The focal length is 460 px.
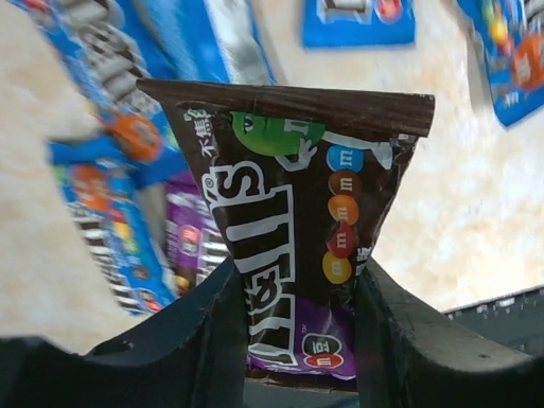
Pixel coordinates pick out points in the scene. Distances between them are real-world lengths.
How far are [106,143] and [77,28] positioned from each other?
62mm

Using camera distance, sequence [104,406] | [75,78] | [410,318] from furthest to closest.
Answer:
[75,78]
[410,318]
[104,406]

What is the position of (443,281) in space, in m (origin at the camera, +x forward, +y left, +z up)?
(0.330, -0.127, -0.057)

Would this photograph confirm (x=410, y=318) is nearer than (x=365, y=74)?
Yes

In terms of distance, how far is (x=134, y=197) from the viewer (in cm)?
27.5

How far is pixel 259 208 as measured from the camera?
108 millimetres

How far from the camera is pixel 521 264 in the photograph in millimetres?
323

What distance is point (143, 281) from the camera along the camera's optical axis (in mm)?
295

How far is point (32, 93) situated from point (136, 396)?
0.28 meters

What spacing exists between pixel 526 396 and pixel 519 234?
0.32m

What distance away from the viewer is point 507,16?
0.758 ft

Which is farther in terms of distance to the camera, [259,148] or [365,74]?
[365,74]

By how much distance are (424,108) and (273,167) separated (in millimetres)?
35

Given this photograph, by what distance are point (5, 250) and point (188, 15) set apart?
8.20 inches

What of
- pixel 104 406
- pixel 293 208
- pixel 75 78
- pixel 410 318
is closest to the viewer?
pixel 104 406

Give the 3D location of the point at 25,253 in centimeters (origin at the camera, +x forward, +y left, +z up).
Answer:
(32.5, 16.8, -3.4)

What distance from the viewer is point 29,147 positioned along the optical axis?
0.29m

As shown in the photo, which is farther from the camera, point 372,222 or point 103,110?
point 103,110

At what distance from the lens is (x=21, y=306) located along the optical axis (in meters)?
0.34

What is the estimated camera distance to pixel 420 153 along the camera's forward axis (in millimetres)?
290

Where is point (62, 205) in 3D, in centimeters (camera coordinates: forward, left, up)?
(30.9, 13.7, -0.1)

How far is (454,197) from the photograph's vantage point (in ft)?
0.99

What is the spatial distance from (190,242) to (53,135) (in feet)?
0.35
